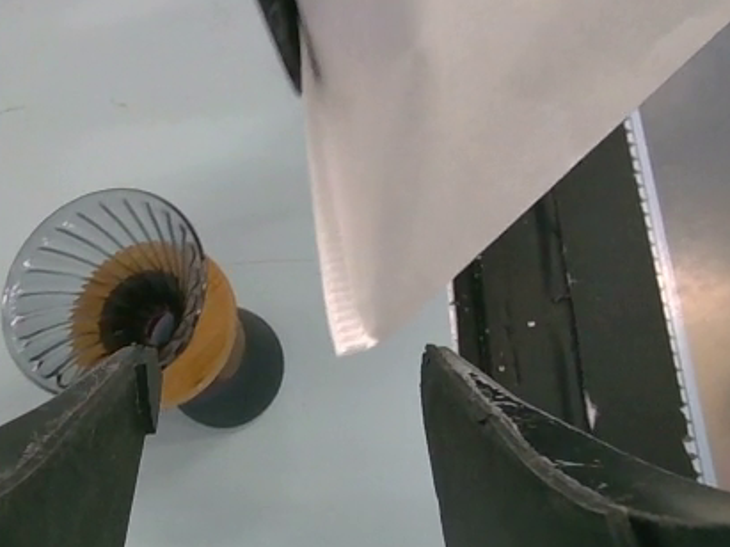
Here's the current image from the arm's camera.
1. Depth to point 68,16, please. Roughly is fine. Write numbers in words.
sixty-six centimetres
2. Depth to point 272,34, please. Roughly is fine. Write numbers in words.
fourteen centimetres
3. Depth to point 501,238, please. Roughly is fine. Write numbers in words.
fifty-three centimetres
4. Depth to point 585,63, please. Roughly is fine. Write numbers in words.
thirteen centimetres
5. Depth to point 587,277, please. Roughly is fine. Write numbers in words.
fifty-one centimetres
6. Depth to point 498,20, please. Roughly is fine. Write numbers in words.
twelve centimetres
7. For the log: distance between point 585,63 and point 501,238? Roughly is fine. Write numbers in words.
forty-one centimetres
